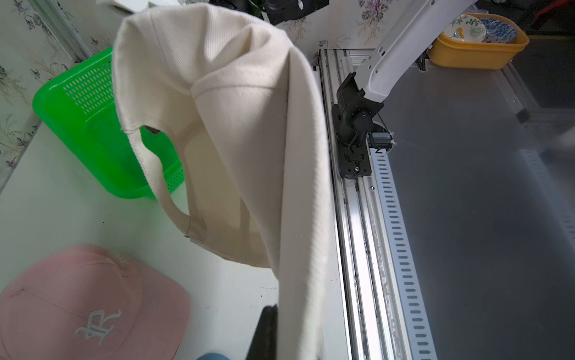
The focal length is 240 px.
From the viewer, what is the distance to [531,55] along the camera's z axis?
76.9 cm

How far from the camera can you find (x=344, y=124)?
51.8 centimetres

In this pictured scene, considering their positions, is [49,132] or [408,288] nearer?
[408,288]

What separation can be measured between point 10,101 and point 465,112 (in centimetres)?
112.6

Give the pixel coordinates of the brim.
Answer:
(299, 229)

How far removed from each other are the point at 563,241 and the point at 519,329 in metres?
0.217

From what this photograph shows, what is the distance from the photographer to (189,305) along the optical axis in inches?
15.82

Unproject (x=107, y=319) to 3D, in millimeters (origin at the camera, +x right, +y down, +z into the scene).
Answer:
(-256, 186, 336)

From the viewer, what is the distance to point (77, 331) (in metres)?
0.314

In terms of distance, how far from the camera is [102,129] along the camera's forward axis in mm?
571

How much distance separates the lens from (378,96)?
1.419 ft

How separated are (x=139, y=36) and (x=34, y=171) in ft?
2.065

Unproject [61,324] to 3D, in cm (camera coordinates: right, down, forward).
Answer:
(-29.7, 17.7, 30.9)

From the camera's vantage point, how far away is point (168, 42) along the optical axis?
0.119 metres

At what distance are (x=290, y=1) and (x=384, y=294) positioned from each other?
451 mm

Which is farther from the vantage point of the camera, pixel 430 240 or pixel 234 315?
pixel 430 240

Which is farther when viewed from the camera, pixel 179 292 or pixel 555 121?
pixel 555 121

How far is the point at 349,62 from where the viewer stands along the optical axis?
719 millimetres
